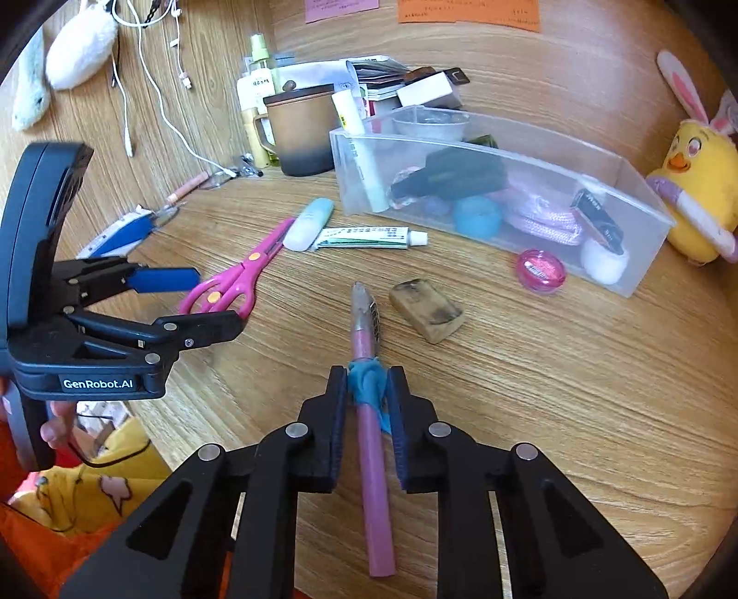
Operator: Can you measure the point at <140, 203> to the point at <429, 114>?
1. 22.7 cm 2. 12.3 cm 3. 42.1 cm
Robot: 3
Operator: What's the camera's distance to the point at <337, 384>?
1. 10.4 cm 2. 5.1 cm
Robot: 1
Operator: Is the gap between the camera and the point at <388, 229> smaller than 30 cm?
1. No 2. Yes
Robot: 2
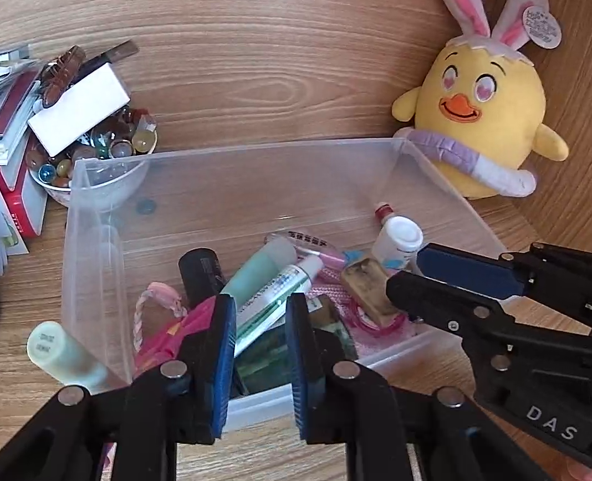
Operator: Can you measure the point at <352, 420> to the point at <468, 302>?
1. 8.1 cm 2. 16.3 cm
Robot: 1
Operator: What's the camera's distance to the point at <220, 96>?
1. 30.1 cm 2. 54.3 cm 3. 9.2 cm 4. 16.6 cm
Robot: 1
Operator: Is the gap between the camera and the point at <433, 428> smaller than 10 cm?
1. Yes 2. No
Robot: 1
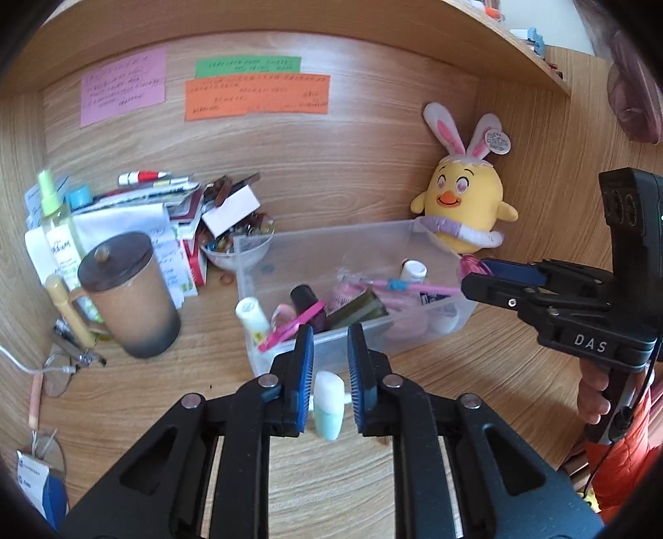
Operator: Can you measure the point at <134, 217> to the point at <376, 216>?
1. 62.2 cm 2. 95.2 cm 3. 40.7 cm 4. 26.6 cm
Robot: 3
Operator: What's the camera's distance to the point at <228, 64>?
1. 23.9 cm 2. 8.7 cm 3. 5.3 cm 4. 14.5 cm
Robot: 1
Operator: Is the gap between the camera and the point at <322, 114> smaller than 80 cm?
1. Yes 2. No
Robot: 1
